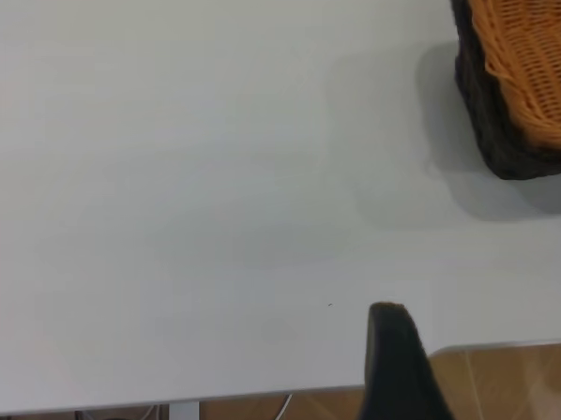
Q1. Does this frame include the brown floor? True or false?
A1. true

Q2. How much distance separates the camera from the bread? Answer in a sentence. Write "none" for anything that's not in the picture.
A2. none

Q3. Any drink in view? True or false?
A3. false

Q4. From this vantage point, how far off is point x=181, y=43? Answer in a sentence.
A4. Measured from the camera, point x=181, y=43 is 23.6 inches away.

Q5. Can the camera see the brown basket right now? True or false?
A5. true

